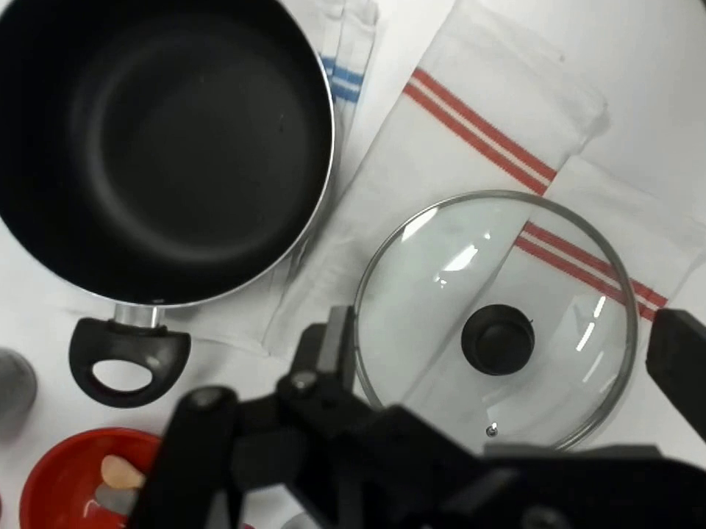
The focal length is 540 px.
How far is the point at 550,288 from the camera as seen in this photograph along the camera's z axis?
0.466 meters

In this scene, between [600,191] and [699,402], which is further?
[600,191]

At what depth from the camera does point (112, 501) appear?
1.648ft

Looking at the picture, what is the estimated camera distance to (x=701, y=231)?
0.447 meters

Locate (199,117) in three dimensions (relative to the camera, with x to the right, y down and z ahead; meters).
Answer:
(-0.130, -0.126, 0.476)

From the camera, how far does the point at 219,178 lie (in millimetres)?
479

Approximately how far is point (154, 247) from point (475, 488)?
455 millimetres

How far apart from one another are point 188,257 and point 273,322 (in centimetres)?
9.3

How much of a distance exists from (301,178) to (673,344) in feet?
1.212

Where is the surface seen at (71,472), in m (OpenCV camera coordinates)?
(-0.250, 0.186, 0.507)

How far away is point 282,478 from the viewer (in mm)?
118

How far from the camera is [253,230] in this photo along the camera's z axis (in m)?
0.480

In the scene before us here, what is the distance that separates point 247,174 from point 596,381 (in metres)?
0.361

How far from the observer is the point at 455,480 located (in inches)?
3.22

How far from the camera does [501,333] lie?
43.5 cm

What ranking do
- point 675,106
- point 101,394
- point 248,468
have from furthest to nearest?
point 675,106
point 101,394
point 248,468

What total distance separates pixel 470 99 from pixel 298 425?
40.2 cm

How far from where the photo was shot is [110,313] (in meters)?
0.503

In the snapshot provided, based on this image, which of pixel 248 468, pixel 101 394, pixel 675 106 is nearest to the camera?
pixel 248 468

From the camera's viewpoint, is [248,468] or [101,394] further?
[101,394]

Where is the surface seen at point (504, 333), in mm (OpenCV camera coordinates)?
(124, 57, 434)

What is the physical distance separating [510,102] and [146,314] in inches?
13.31

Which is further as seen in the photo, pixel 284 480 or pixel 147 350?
pixel 147 350
